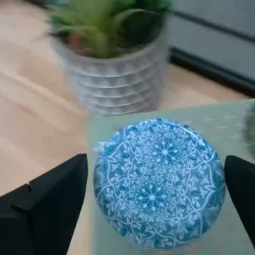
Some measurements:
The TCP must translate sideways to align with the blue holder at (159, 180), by 0.2cm left.
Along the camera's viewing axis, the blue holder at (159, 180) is 9.2cm out.
